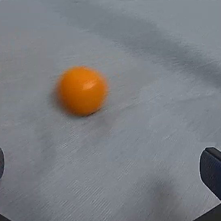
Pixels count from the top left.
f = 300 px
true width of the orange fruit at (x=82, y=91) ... 4 cm
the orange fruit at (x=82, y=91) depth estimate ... 21 cm
